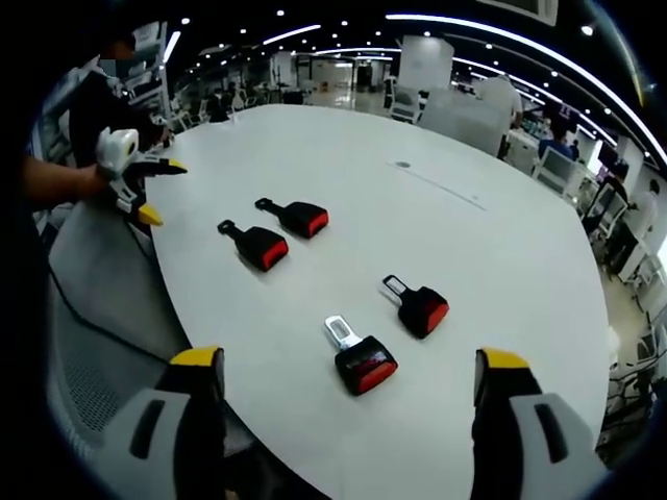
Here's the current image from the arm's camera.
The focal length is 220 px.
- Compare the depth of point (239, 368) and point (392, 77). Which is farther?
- Probably point (392, 77).
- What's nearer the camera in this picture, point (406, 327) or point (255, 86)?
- Point (406, 327), it seems.
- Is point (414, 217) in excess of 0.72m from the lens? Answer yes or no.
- No
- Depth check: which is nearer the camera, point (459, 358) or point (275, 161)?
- point (459, 358)
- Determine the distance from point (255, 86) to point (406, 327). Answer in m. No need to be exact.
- Best guess: 5.97m.
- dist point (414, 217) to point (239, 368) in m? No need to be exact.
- Looks like 0.36m.
